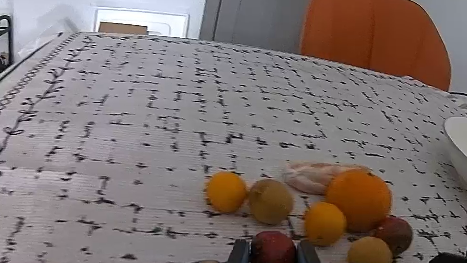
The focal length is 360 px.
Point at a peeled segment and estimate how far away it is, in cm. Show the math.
Pixel: (310, 175)
Opposite edges: (322, 196), (325, 163)
Span in the image = √((325 - 322)² + (196 - 163)²) = 33 px
Physical span ≈ 2.3 cm
Distance from the camera = focal length · physical span / span in the image = 360 · 2.3 / 33 = 25.1 cm
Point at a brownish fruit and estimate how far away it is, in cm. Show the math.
Pixel: (272, 200)
Opposite edges: (247, 202), (294, 202)
Span in the image = 294 - 247 = 47 px
Physical span ≈ 2.7 cm
Distance from the camera = focal length · physical span / span in the image = 360 · 2.7 / 47 = 20.7 cm
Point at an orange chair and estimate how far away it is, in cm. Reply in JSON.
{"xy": [368, 31], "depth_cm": 83.8}
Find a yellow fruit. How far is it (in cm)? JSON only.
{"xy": [370, 255], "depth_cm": 17.9}
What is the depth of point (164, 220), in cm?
19.0
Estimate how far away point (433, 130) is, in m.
0.418
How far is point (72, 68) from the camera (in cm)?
33.0
